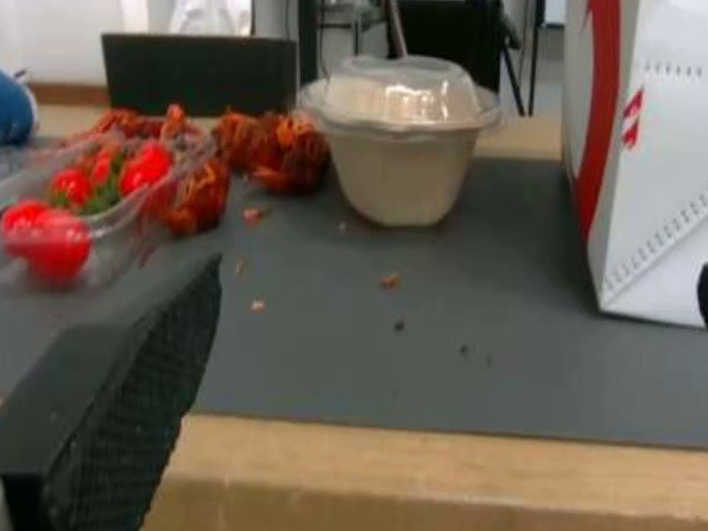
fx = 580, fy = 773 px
Query: In terms of distance to the camera, which is greater: the surface at (296, 356) or the beige paper bowl at (404, 139)?
Result: The beige paper bowl at (404, 139).
Query: In terms of distance to the camera, which is greater: the surface at (567, 456) or the surface at (169, 128)?
Result: The surface at (169, 128).
Query: In terms of distance to the camera, which is greater: the surface at (282, 67) or the surface at (528, 31)?
Result: The surface at (528, 31).
